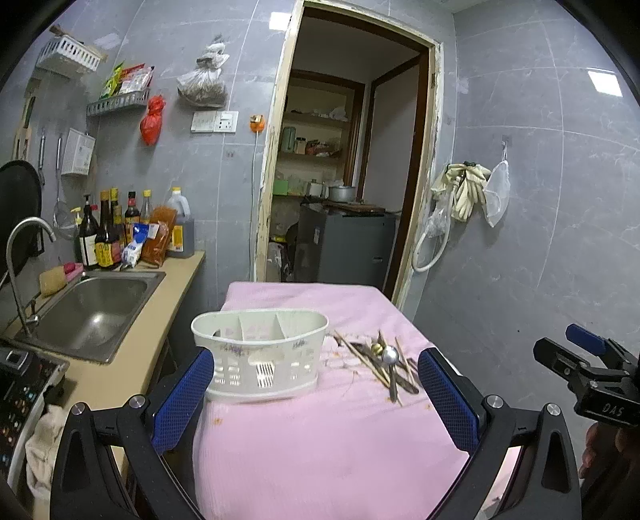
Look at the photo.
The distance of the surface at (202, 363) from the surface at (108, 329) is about 77.5 cm.
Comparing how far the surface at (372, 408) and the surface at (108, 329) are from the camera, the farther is the surface at (108, 329).
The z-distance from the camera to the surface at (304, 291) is 69.7 cm.
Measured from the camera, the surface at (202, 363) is 9.6 cm away.
